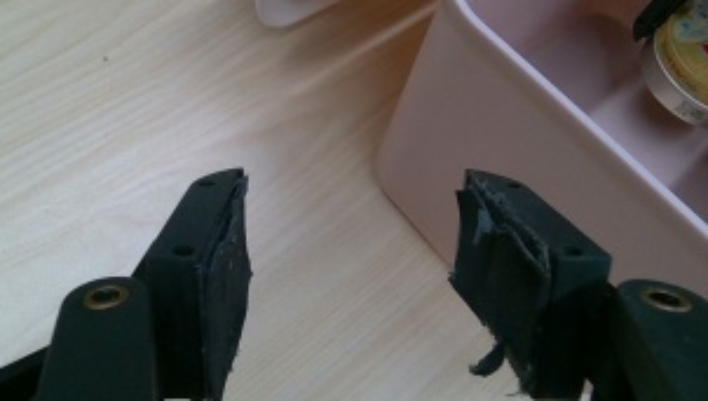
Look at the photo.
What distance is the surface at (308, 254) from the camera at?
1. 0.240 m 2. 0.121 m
1. 0.240 m
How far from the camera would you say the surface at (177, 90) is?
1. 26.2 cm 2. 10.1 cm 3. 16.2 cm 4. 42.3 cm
1. 26.2 cm
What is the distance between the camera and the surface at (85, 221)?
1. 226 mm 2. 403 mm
1. 226 mm
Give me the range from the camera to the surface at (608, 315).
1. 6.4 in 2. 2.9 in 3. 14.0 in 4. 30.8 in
2. 2.9 in
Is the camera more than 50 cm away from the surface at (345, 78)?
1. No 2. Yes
1. No
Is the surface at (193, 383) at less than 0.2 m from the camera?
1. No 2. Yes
2. Yes
